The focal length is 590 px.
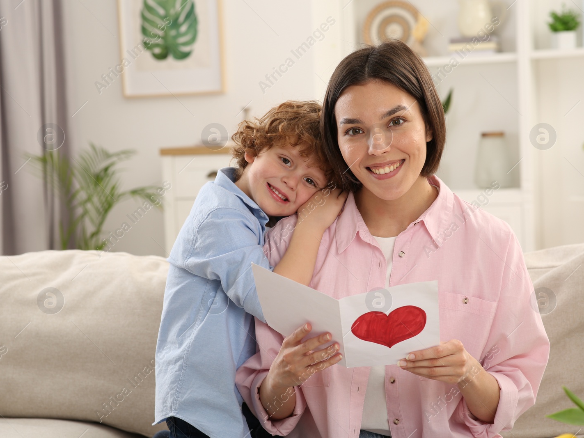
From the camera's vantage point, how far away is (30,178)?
3.63 metres

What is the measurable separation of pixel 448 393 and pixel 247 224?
55cm

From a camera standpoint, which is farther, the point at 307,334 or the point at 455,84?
the point at 455,84

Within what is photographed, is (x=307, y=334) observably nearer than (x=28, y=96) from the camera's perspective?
Yes

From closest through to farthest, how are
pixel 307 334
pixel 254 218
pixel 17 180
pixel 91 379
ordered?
pixel 307 334, pixel 254 218, pixel 91 379, pixel 17 180

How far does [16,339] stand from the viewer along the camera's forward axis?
1593 mm

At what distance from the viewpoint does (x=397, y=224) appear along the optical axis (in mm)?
1328

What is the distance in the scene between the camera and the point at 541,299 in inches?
54.5

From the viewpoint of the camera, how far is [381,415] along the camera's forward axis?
4.04 ft

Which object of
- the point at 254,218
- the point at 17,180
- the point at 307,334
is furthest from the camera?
the point at 17,180

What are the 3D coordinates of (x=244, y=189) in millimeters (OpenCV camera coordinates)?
(-112, -71, 1392)

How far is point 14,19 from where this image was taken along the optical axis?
3.51 meters

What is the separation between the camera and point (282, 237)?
1.33 meters

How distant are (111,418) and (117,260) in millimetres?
437

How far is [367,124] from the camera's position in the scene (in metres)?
1.20

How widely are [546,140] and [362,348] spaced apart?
328 centimetres

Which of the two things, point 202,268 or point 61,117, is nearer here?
point 202,268

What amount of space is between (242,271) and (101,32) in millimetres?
3371

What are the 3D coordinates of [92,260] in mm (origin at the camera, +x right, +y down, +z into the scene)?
(-584, 123, 1727)

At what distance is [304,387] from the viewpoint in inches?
50.4

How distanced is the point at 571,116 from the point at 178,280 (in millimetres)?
3362

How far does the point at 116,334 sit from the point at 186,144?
259 cm

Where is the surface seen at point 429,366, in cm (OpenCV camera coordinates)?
(24, 26, 103)
